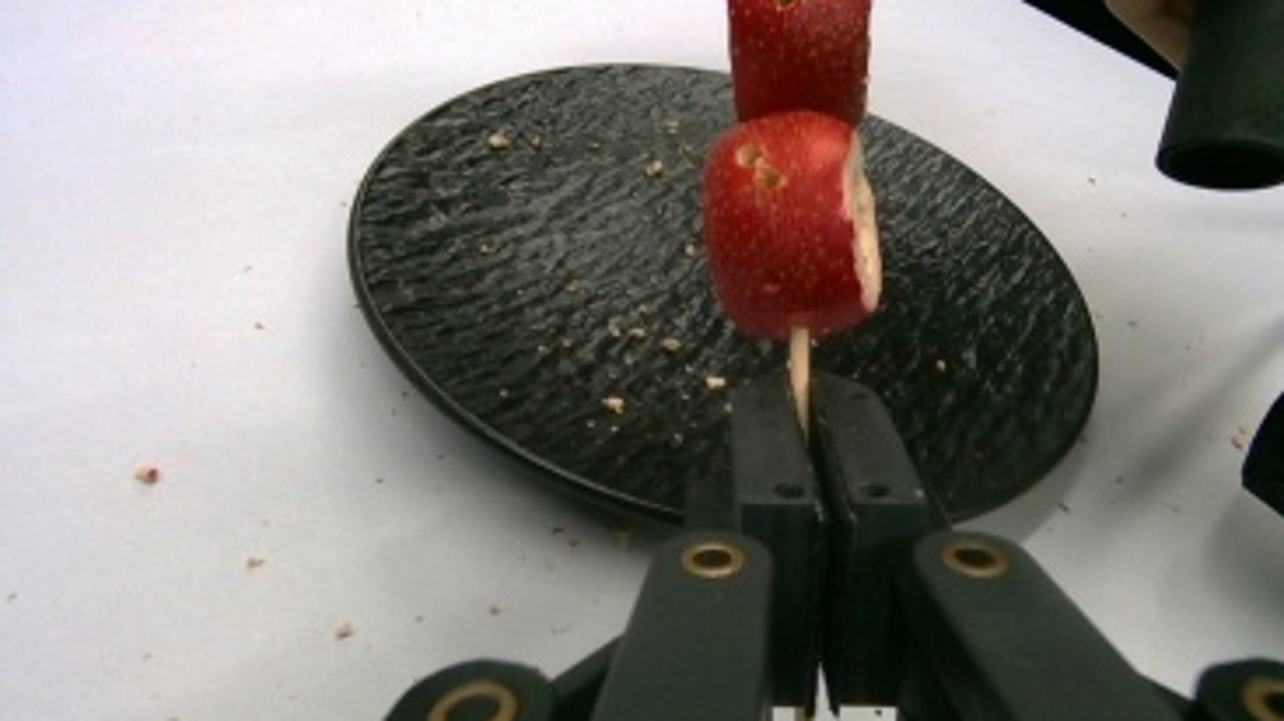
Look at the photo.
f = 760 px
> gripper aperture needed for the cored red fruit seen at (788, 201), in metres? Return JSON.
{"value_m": 0.020}
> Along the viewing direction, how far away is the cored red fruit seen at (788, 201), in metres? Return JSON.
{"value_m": 0.088}
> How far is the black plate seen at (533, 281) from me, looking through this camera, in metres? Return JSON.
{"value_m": 0.203}
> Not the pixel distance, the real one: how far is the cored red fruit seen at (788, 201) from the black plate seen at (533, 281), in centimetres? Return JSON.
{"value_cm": 12.9}
